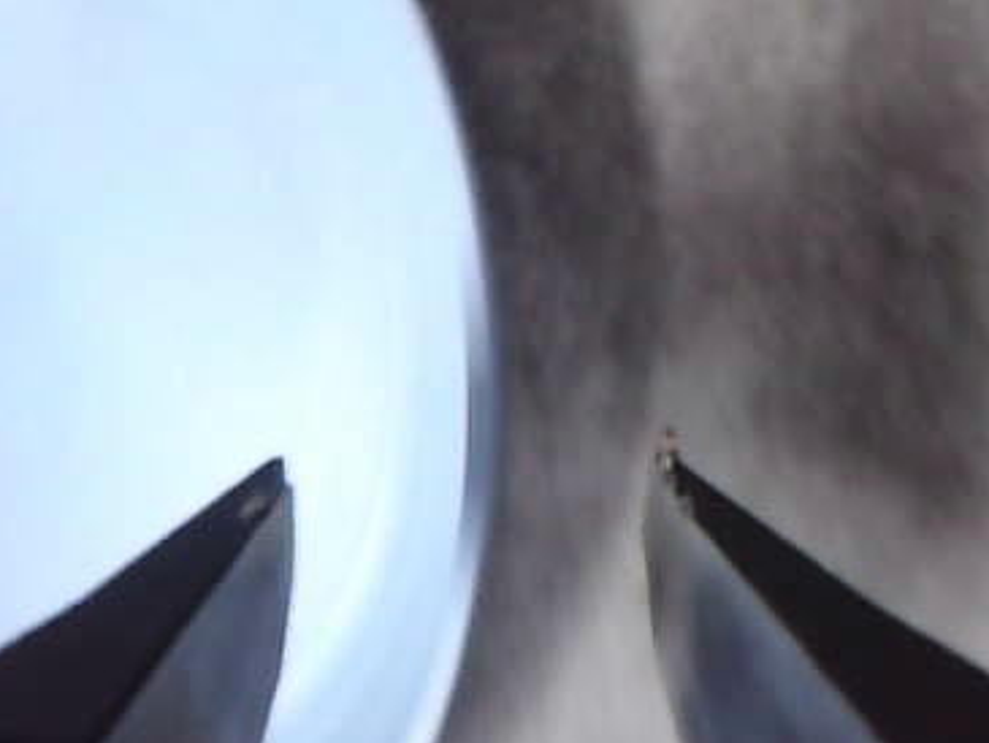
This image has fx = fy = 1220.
### Does the end effector have to travel left to line up with the plate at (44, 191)?
Options: Yes | No
Yes

### Does the TCP fall short of the plate after 5 centimetres along its heading?
Options: Yes | No
Yes

